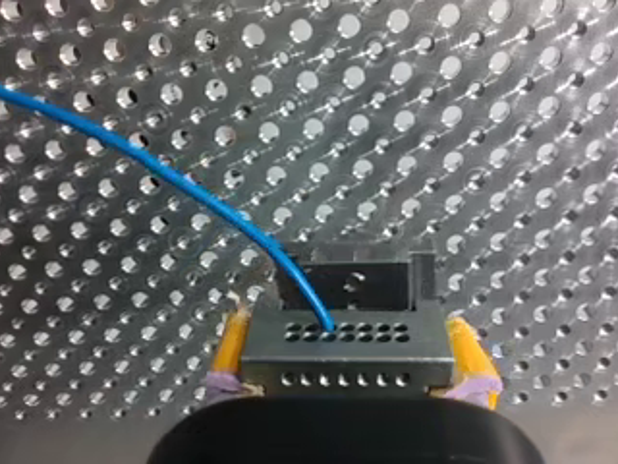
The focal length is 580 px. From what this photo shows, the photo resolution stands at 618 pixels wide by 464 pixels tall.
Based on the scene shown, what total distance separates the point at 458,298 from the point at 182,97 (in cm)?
16.2

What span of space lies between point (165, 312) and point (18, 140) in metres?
0.108

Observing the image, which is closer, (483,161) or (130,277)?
(483,161)

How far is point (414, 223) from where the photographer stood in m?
0.274

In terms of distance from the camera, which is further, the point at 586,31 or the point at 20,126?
the point at 20,126

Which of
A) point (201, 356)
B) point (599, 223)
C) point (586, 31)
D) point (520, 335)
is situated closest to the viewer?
point (586, 31)

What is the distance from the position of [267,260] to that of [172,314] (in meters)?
0.061

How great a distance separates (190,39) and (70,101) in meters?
0.063

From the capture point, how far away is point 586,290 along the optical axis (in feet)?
0.907

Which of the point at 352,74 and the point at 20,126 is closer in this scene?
the point at 352,74

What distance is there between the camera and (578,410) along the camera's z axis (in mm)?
303

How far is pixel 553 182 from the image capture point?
0.850 ft

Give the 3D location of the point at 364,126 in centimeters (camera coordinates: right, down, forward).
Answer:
(2.5, -4.7, 26.0)

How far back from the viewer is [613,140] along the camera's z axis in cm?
24.9

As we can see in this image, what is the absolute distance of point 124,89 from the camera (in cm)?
26.8

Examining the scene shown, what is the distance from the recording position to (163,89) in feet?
0.868

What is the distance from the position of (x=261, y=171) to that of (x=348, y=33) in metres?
0.072

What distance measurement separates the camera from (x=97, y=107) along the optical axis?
270mm

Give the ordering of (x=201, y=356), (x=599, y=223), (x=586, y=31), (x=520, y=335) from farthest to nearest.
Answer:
(x=201, y=356)
(x=520, y=335)
(x=599, y=223)
(x=586, y=31)

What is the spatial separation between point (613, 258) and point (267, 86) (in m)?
0.180

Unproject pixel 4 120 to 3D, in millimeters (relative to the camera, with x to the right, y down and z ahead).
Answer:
(-139, -51, 277)

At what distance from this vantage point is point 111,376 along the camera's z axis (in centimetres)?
32.8

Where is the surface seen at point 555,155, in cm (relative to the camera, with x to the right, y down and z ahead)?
(11.0, -3.4, 25.5)
